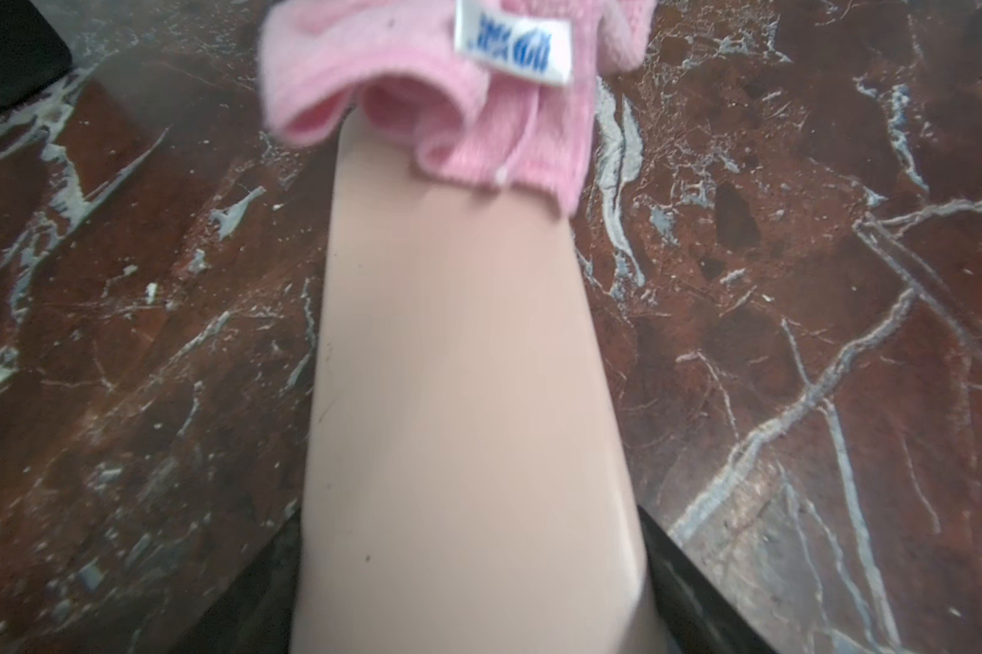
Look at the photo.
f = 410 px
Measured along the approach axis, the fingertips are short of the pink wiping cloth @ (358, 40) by 3.6 centimeters.
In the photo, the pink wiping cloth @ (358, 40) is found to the left of the gripper.
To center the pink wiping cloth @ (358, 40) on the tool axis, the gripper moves 2.3 centimeters to the left and 9.3 centimeters up.
